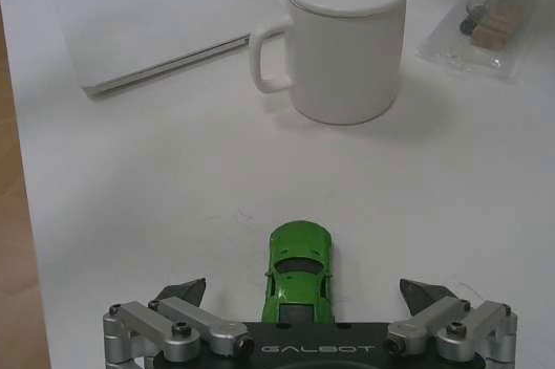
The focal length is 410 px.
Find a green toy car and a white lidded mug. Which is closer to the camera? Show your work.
Green toy car: at (299, 268), depth ≈ 23.1 cm
White lidded mug: at (344, 37), depth ≈ 27.1 cm
Compare the depths: 23.1 < 27.1
Closer: green toy car
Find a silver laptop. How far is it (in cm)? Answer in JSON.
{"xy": [152, 5], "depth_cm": 44.8}
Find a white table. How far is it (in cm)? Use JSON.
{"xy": [141, 199], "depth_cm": 29.2}
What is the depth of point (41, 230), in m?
0.281
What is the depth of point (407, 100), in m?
0.342
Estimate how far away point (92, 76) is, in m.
0.374
